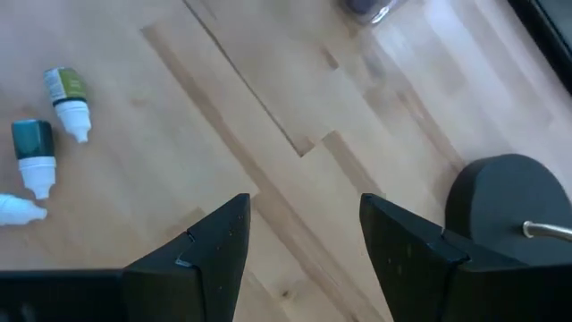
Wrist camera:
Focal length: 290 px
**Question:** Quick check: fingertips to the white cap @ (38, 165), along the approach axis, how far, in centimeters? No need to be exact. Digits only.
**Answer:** 6

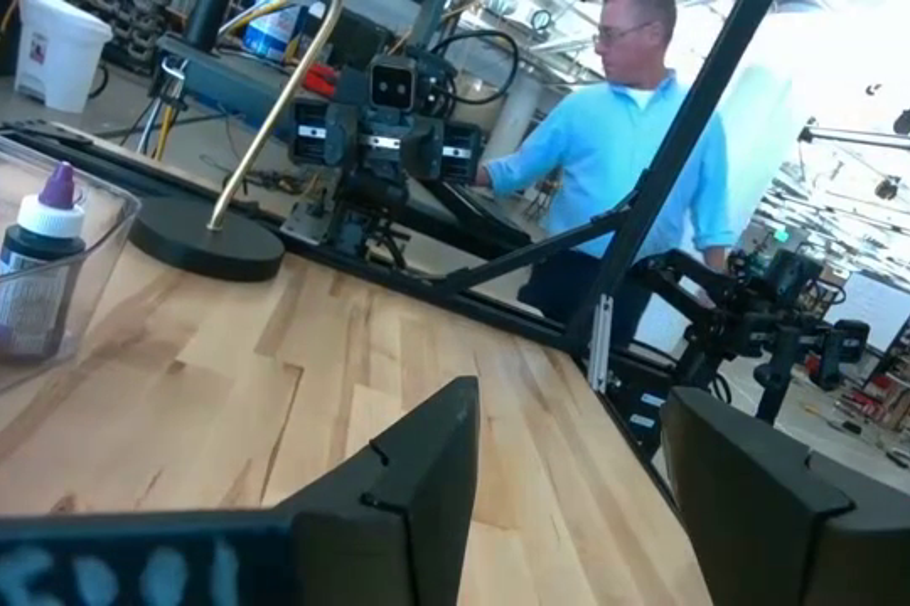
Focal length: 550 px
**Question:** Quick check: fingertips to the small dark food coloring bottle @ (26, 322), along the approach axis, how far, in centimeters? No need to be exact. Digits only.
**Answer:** 16

